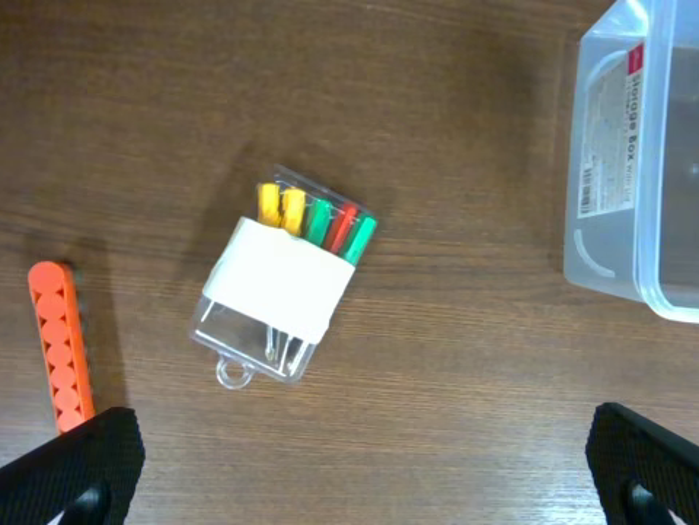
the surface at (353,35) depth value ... 293 mm
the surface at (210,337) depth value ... 280 mm
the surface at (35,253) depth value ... 287 mm
